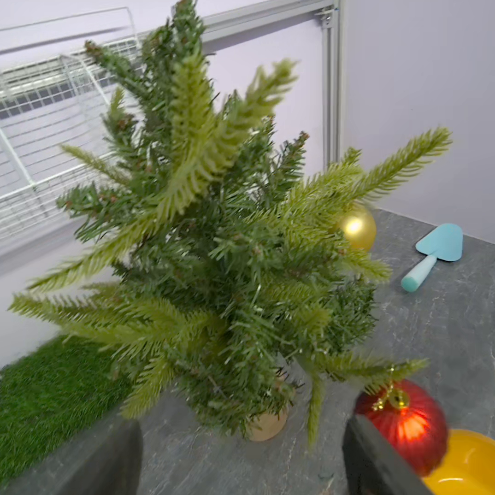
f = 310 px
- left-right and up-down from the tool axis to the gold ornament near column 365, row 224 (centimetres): right by 13.0 and down by 2.3
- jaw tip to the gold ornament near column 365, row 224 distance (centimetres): 26.7
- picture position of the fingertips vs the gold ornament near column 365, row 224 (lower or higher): lower
